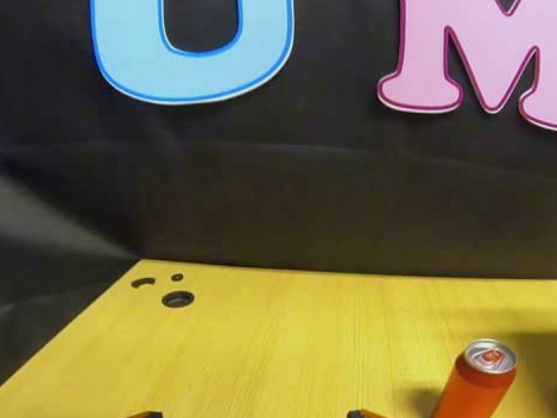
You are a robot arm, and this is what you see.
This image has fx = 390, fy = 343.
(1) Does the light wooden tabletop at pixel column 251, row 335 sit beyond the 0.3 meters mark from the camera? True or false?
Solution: true
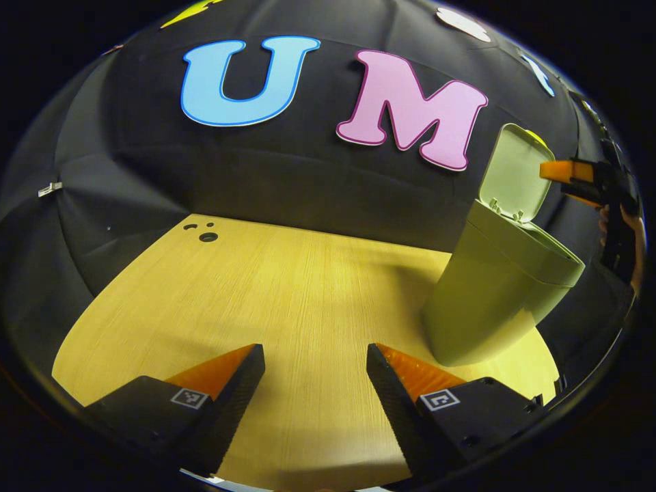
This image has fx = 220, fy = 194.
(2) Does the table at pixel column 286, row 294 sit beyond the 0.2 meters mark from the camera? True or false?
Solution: true
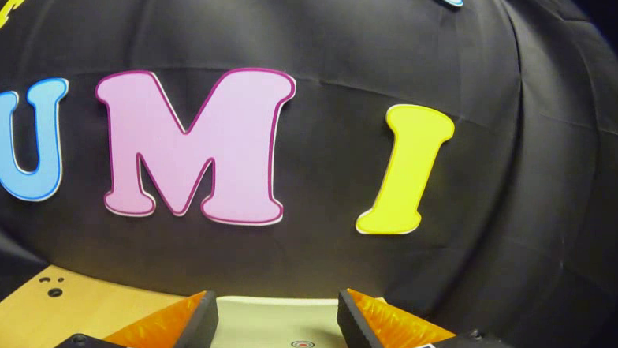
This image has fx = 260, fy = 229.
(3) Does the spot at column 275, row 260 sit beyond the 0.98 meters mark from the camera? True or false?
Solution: false
